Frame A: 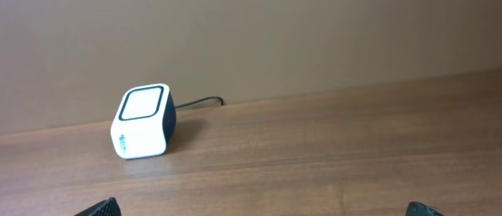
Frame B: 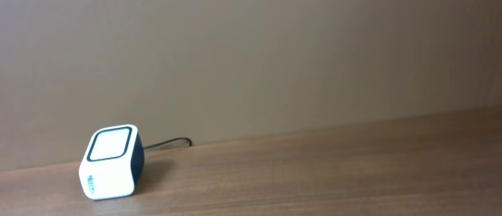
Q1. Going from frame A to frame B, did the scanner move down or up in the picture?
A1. down

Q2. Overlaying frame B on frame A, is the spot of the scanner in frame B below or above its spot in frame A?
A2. below

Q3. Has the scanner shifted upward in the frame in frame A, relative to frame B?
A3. yes

